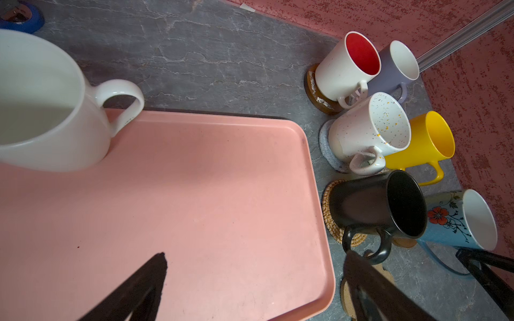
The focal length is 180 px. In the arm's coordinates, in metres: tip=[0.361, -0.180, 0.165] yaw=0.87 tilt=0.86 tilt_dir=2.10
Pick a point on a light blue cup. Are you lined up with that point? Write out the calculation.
Light blue cup: at (456, 219)
Where the gripper would land, going straight down: (209, 241)
Offset right in the picture ≈ 0.327 m
Offset up in the picture ≈ 0.022 m
Picture right, in the arm's axes = (cos(yaw), sin(yaw)) = (cos(0.87), sin(0.87)) = (0.645, 0.764)
Picture up, in the arm's axes = (-sin(yaw), cos(yaw)) = (-0.764, 0.645)
Move = offset right × picture right + offset up × picture up = 0.327 × (0.645, 0.764) + 0.022 × (-0.764, 0.645) = (0.194, 0.264) m
Goal = tip + move = (0.361, -0.180) + (0.194, 0.264) = (0.555, 0.084) m
Distance to move = √(0.194² + 0.264²) = 0.328 m
Lined up (within 0.02 m)? 0.328 ≥ 0.02, so no
